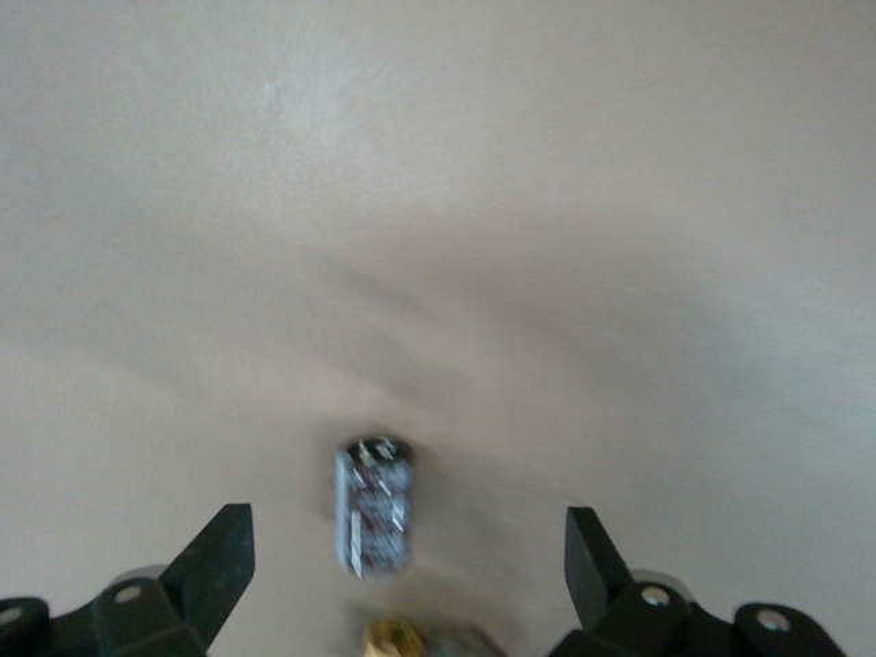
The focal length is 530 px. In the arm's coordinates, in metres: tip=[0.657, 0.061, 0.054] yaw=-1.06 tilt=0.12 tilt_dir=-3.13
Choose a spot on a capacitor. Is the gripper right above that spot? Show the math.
Capacitor: pixel (374, 505)
Spot straight below the gripper: (425, 458)
Gap right in the picture ≈ -0.018 m
Gap up in the picture ≈ -0.012 m
Picture right, in the arm's axes = (cos(yaw), sin(yaw)) = (cos(-1.06), sin(-1.06)) = (0.489, -0.872)
Picture up, in the arm's axes = (-sin(yaw), cos(yaw)) = (0.872, 0.489)
Move = gap right × picture right + gap up × picture up = -0.018 × (0.489, -0.872) + (-0.012) × (0.872, 0.489) = (-0.019, 0.010) m
Goal = tip + move = (0.657, 0.061) + (-0.019, 0.010) = (0.638, 0.071) m
Distance to move = √((-0.019)² + 0.010²) = 0.021 m
Lined up (within 0.02 m)? 0.021 ≥ 0.02, so no
